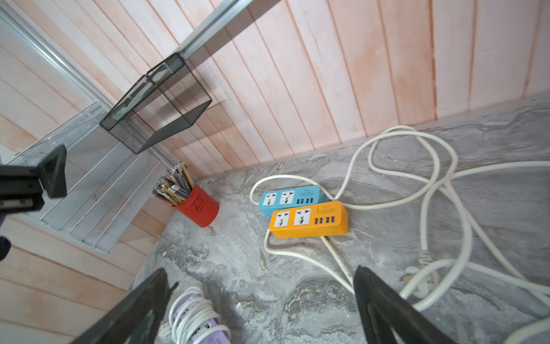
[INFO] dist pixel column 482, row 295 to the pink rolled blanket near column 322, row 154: not visible
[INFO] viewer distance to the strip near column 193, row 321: 343 mm
